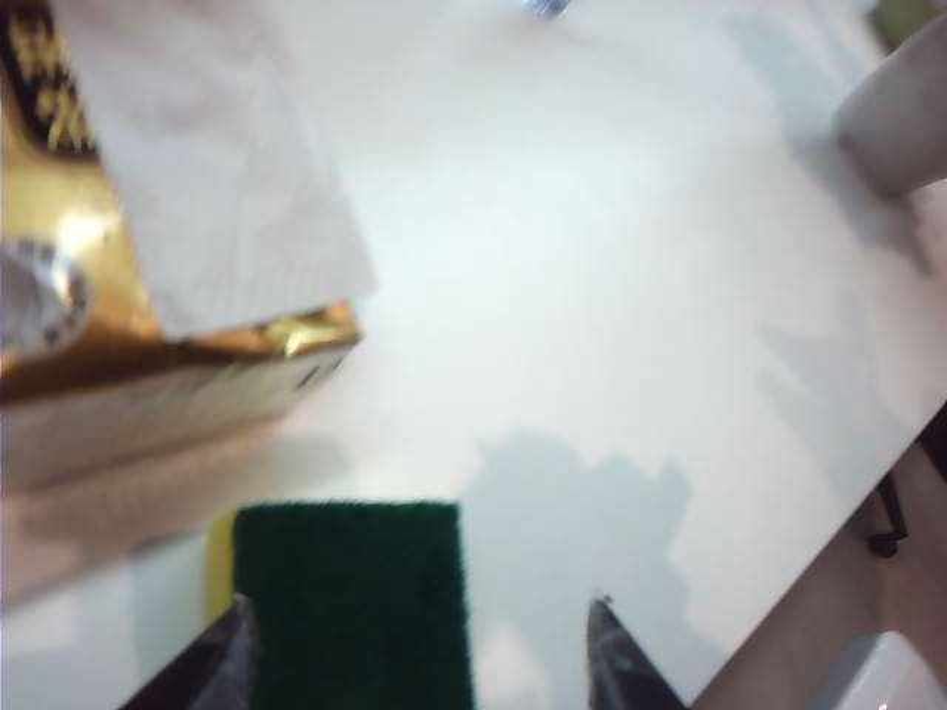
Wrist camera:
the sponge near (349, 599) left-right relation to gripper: Left
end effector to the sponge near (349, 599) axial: 6.0 cm
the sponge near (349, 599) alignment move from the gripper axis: Left by 2.7 cm, down by 6.4 cm
